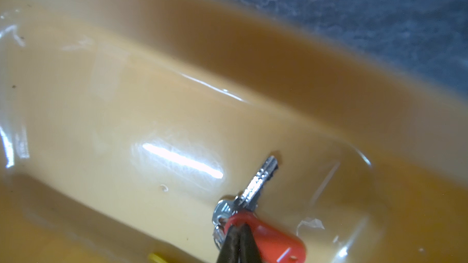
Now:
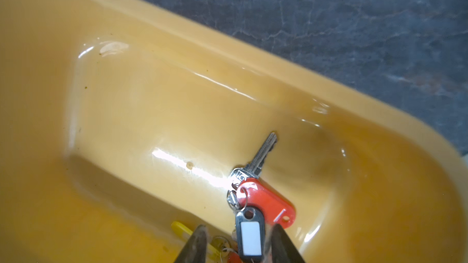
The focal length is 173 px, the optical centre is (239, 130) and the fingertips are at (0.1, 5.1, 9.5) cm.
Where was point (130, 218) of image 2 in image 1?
[97, 248]
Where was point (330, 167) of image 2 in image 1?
[360, 196]
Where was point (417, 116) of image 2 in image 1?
out of view
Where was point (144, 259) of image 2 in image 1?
out of view
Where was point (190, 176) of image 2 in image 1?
[166, 202]
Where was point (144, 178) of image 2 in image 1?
[109, 202]
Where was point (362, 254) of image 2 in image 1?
out of view
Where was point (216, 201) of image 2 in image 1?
[201, 232]
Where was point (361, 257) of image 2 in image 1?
out of view
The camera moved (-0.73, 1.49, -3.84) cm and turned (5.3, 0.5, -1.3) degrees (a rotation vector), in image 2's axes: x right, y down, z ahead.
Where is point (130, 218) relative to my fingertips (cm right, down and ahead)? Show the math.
Same point in image 1: (97, 248)
Lens distortion: small
Corrected for the turn = (97, 248) rotated by (-5.3, -0.5, 1.3) degrees = (81, 271)
Shift in y = 271 - 218 = 53 px
Pixels from centre = 271 - 130 = 141 px
Depth = (focal length * move down - pixels from centre * move ahead) / shift = (173 * 1.49 - 141 * (-3.84)) / 53 = (257.77 - (-541.44)) / 53 = 799.21 / 53 = 15.1 cm
Right of the camera ≈ -9.5 cm
Down from the camera ≈ 7.2 cm
From the fingertips = (right, down, depth) - fingertips = (-9.5, 7.2, 15.1) - (0.1, 5.1, 9.5) = (-9.6, 2.1, 5.6) cm
Between the fingers? no
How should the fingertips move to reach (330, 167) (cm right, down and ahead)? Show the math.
Same point in image 1: (360, 196)
Lens distortion: small
Corrected for the turn = (360, 196) rotated by (-5.3, -0.5, 1.3) degrees = (361, 217)
Shift in y = 217 - 167 = 50 px
Pixels from centre = 217 - 130 = 87 px
Depth = (focal length * move down - pixels from centre * move ahead) / shift = (173 * 1.49 - 87 * (-3.84)) / 50 = (257.77 - (-334.08)) / 50 = 591.85 / 50 = 11.8 cm
Right of the camera ≈ 6.2 cm
Down from the camera ≈ 2.3 cm
From the fingertips = (right, down, depth) - fingertips = (6.2, 2.3, 11.8) - (0.1, 5.1, 9.5) = (6.1, -2.8, 2.3) cm
Between the fingers? no
